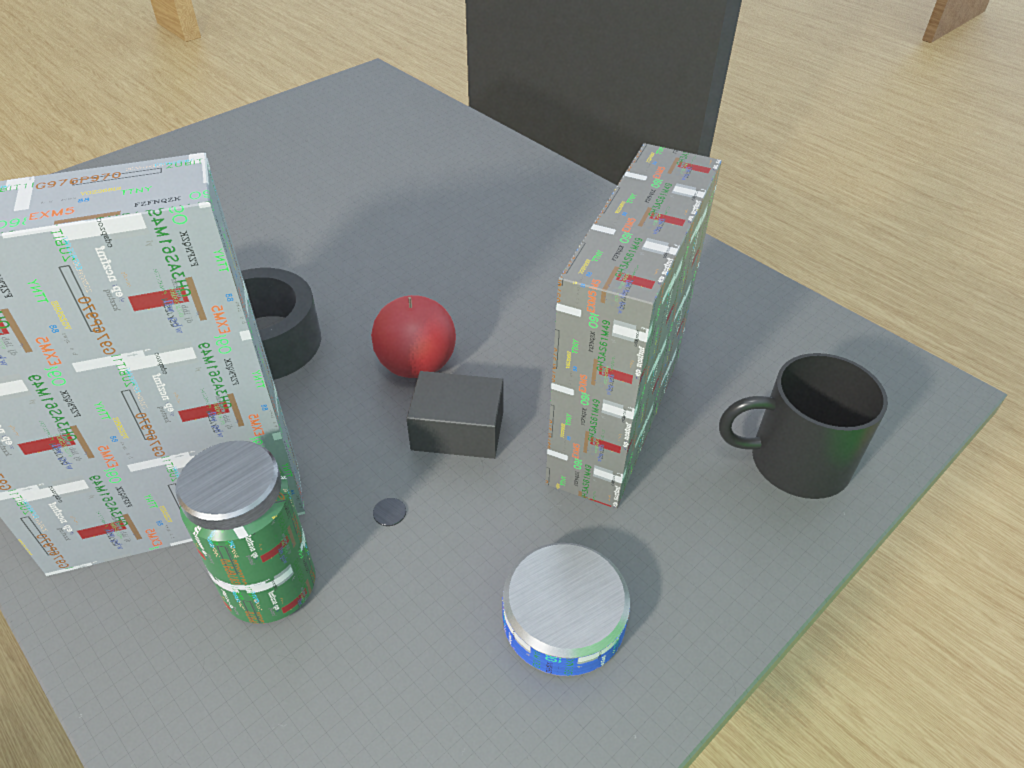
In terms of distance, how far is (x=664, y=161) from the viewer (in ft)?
1.902

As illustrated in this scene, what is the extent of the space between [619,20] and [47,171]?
175.4 cm

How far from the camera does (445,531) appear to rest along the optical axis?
23.65 inches

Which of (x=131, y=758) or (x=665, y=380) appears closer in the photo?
(x=131, y=758)

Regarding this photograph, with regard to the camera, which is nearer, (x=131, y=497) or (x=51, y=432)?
(x=51, y=432)

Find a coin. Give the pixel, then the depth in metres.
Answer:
(389, 512), 0.610 metres

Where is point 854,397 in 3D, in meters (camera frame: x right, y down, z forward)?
(0.272, 0.011, 0.627)

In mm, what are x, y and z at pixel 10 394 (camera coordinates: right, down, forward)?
(-288, 6, 455)

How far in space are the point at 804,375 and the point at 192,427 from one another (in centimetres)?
46.0

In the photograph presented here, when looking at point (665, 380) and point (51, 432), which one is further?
point (665, 380)

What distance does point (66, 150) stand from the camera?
238.9 centimetres

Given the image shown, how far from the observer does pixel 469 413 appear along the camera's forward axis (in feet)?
2.065

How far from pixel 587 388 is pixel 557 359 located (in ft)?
0.096

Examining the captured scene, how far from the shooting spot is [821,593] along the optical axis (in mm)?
567

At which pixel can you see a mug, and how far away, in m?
[803, 441], 0.587 m

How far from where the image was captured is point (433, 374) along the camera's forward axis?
2.164 feet

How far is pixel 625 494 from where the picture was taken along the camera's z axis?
2.055 feet

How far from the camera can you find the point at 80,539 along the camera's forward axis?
55.5cm

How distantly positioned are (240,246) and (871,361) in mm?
649
